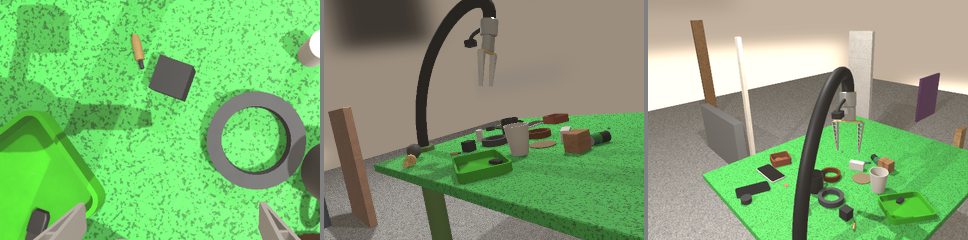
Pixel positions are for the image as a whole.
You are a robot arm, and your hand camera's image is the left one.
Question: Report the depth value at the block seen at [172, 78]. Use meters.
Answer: 0.342 m.

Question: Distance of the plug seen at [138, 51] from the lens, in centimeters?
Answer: I'd estimate 37.9 cm.

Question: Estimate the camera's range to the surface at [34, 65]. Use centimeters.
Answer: 41.5 cm from the camera.

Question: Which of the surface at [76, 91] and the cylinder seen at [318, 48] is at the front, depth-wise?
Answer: The cylinder seen at [318, 48], I think.

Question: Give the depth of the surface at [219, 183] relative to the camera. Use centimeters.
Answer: Close to 36.8 cm.

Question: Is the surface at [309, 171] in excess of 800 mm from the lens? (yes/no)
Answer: No

